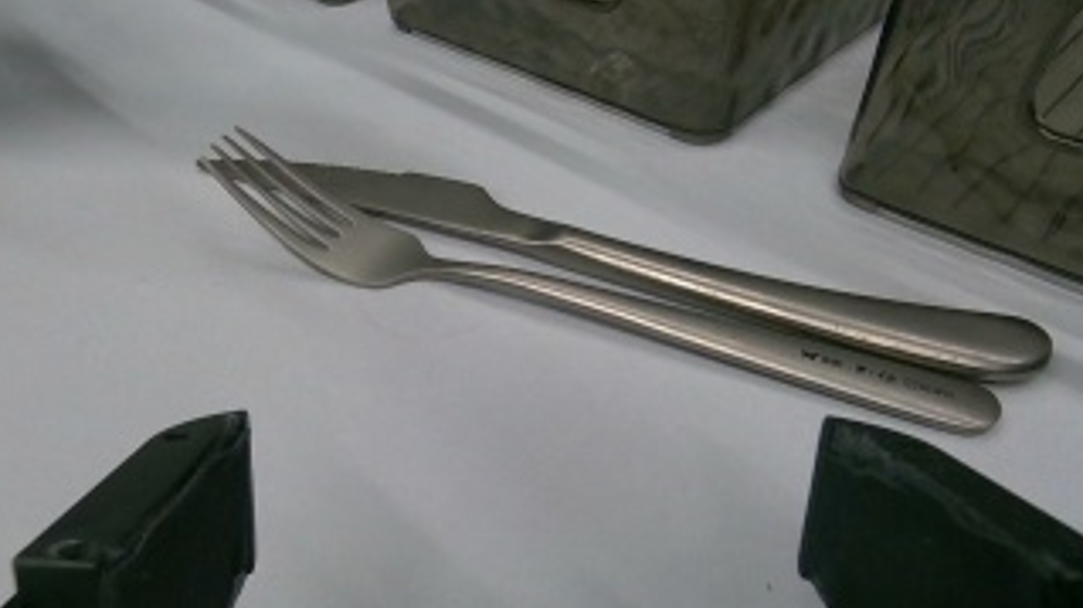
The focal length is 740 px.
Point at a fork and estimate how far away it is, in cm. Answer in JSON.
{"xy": [358, 249], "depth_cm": 19.8}
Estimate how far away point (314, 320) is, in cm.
18.6
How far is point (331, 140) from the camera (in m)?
0.240
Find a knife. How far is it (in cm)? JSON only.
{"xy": [962, 341], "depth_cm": 15.2}
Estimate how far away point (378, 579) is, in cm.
13.8
